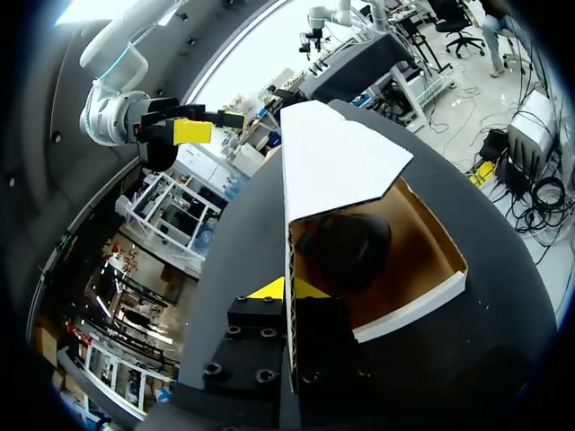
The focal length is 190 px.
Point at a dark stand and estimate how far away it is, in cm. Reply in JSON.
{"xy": [346, 247], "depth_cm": 17.3}
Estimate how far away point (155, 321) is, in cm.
386.0
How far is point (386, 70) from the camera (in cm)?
80.9
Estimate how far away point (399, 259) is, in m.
0.139
